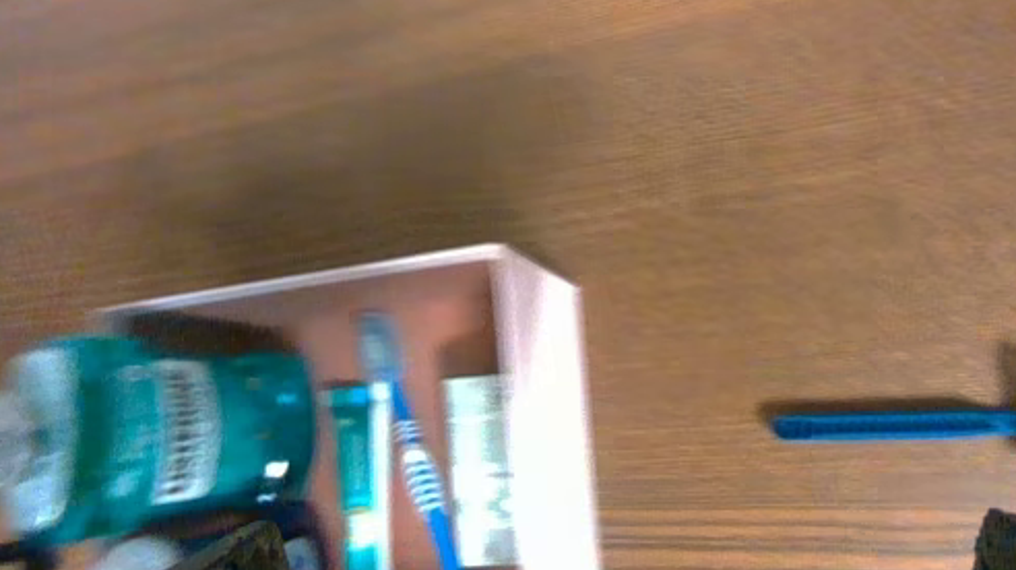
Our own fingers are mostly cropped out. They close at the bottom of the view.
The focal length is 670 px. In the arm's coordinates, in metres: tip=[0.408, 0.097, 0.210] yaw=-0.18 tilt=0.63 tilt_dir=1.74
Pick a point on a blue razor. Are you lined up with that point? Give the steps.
Blue razor: pixel (955, 422)
Spot straight below the gripper: (726, 462)
Gap right in the picture ≈ 0.096 m
Gap up in the picture ≈ 0.019 m
Picture right, in the arm's axes = (cos(yaw), sin(yaw)) = (cos(-0.18), sin(-0.18)) = (0.984, -0.179)
Picture up, in the arm's axes = (-sin(yaw), cos(yaw)) = (0.179, 0.984)
Move = gap right × picture right + gap up × picture up = 0.096 × (0.984, -0.179) + 0.019 × (0.179, 0.984) = (0.098, 0.002) m
New position = tip + move = (0.408, 0.097) + (0.098, 0.002) = (0.506, 0.099) m
Distance to move = √(0.098² + 0.002²) = 0.098 m
Lined up (within 0.02 m)? 0.098 ≥ 0.02, so no
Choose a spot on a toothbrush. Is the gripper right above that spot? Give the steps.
Toothbrush: pixel (381, 356)
Spot straight below the gripper: (726, 462)
Gap right in the picture ≈ -0.176 m
Gap up in the picture ≈ 0.050 m
Picture right, in the arm's axes = (cos(yaw), sin(yaw)) = (cos(-0.18), sin(-0.18)) = (0.984, -0.179)
Picture up, in the arm's axes = (-sin(yaw), cos(yaw)) = (0.179, 0.984)
Move = gap right × picture right + gap up × picture up = -0.176 × (0.984, -0.179) + 0.050 × (0.179, 0.984) = (-0.164, 0.081) m
New position = tip + move = (0.408, 0.097) + (-0.164, 0.081) = (0.244, 0.178) m
Distance to move = √((-0.164)² + 0.081²) = 0.183 m
Lined up (within 0.02 m)? 0.183 ≥ 0.02, so no
